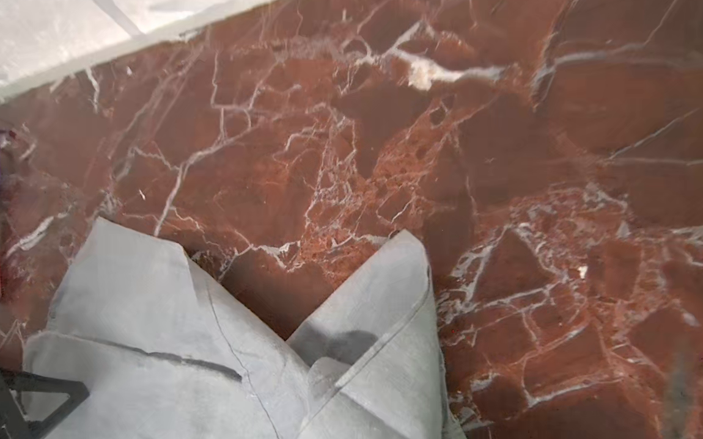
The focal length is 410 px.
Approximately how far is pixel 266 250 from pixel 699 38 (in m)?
0.297

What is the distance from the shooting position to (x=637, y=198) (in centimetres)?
24.0

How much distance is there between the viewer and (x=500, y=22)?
0.990ft

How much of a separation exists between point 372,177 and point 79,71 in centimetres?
41.0

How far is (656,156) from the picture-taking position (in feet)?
0.794

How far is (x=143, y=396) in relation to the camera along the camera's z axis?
327mm

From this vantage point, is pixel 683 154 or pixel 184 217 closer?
pixel 683 154

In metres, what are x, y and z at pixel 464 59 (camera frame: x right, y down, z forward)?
(0.077, -0.102, 0.305)

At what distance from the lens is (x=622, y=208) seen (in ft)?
0.791

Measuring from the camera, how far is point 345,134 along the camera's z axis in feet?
1.073

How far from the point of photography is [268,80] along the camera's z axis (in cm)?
37.3

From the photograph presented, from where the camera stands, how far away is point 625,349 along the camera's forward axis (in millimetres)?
221

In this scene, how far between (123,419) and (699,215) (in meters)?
0.422

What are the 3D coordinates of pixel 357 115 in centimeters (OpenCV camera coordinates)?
(0.3, -7.2, 32.7)

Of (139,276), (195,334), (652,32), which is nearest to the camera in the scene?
(652,32)

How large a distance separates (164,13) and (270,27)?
154 millimetres

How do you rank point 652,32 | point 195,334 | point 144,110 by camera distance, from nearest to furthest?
point 652,32, point 195,334, point 144,110

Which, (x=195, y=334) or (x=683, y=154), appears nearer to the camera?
(x=683, y=154)

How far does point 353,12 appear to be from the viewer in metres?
0.355

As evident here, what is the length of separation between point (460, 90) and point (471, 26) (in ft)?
0.148

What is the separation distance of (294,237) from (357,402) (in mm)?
165

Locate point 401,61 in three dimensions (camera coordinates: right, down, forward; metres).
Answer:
(0.036, -0.107, 0.325)

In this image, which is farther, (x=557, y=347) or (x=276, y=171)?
(x=276, y=171)
